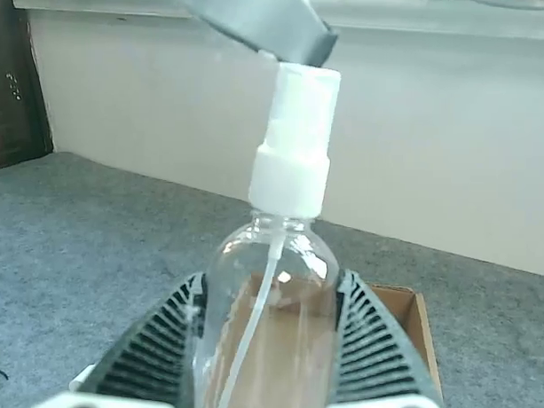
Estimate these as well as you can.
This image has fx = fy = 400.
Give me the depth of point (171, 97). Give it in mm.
I'd say 587 millimeters.
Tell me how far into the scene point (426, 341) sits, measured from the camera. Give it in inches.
About 11.3 inches.
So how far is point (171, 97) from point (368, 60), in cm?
Roughly 29.2 centimeters in a straight line.
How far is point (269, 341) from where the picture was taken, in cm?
Point (269, 341) sits about 10.8 centimeters away.
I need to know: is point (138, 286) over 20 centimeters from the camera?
Yes.
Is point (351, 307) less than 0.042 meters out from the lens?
No.
